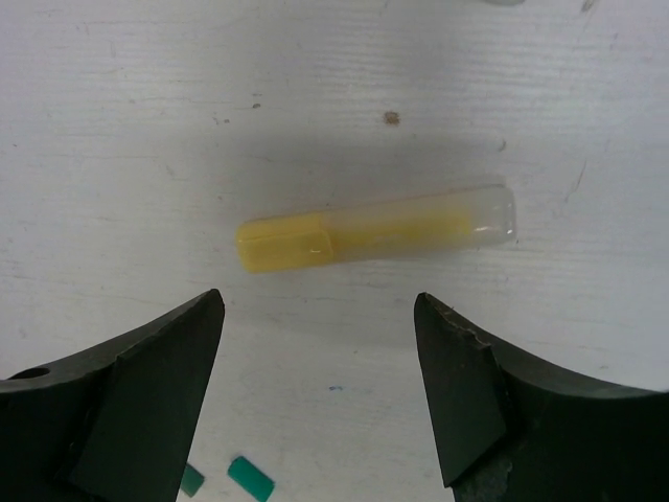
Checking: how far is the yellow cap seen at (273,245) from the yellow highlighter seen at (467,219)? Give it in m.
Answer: approximately 0.084 m
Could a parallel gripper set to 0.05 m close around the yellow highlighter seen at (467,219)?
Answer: yes
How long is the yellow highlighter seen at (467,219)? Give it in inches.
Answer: approximately 4.7 in
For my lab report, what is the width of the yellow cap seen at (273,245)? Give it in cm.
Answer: approximately 2.2 cm
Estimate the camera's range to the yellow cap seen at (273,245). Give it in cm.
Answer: approximately 18.2 cm
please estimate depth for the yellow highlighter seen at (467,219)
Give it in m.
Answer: approximately 0.167 m
